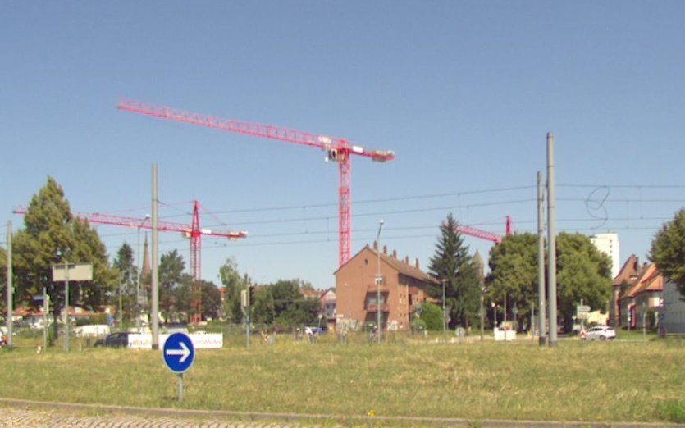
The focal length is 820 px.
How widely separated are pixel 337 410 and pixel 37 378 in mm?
10101

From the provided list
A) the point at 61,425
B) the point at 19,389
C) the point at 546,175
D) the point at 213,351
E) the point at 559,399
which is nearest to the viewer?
the point at 61,425

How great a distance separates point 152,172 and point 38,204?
39660 millimetres

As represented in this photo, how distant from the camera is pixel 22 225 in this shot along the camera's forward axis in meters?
72.8

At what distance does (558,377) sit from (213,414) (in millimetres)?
7501

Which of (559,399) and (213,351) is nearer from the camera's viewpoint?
(559,399)

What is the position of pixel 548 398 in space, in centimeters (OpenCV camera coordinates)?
(305, 268, 1211)

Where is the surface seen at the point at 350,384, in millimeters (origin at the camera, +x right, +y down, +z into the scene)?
(145, 2954, 14441)

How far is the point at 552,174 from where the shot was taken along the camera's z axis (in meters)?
33.7

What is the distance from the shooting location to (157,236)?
125 ft

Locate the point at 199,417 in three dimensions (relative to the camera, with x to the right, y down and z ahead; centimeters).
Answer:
(-198, 273, 1102)

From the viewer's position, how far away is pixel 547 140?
3399 centimetres

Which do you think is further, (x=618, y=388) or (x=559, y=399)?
(x=618, y=388)

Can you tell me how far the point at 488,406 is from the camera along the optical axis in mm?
10421

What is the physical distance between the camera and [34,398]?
42.8 feet

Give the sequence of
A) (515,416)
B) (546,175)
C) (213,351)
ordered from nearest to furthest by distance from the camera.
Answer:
(515,416) < (546,175) < (213,351)

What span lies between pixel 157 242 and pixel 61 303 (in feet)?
127

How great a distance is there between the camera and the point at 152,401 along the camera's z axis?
1219 cm

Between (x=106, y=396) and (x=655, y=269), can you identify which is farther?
(x=655, y=269)

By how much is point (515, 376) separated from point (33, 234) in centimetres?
6503

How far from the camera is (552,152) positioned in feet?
111

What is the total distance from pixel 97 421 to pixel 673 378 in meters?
10.1

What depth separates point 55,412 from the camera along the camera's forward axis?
1180 centimetres
